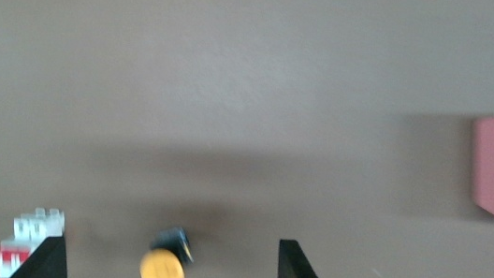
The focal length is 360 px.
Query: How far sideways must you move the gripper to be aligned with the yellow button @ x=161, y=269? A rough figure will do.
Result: Should be 0.02 meters to the left.
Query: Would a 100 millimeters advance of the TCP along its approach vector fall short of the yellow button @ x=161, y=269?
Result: yep
